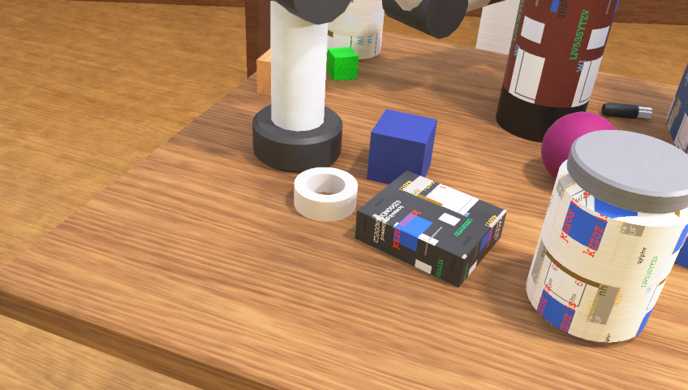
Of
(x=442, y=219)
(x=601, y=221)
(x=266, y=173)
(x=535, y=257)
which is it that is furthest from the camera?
(x=266, y=173)

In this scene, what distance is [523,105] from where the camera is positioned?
0.63 m

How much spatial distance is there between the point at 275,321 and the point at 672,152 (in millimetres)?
271

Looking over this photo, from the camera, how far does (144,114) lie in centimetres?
249.9

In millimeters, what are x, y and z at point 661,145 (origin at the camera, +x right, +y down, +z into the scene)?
(199, -31, 398)

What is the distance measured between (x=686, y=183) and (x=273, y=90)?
0.33 m

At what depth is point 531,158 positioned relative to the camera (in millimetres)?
617

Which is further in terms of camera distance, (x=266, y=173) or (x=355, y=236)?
(x=266, y=173)

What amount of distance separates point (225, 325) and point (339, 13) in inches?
10.21

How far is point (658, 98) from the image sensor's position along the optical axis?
2.459 ft

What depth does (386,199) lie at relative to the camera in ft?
1.62

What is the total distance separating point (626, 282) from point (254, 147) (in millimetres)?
335

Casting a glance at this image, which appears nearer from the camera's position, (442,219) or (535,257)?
(535,257)

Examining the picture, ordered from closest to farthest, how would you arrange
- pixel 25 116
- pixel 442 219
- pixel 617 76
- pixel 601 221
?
pixel 601 221, pixel 442 219, pixel 617 76, pixel 25 116

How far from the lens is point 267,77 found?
684 mm

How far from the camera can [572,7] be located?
567mm

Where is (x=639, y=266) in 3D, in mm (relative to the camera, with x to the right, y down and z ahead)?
(175, 42, 376)

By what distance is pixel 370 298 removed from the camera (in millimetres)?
442

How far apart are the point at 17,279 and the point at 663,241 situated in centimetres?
41.6

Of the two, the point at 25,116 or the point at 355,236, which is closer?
the point at 355,236

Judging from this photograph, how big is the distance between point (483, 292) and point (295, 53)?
0.24 metres

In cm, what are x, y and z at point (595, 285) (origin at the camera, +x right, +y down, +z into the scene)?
(15.4, 5.5, 39.0)

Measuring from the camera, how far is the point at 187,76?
2.81 meters
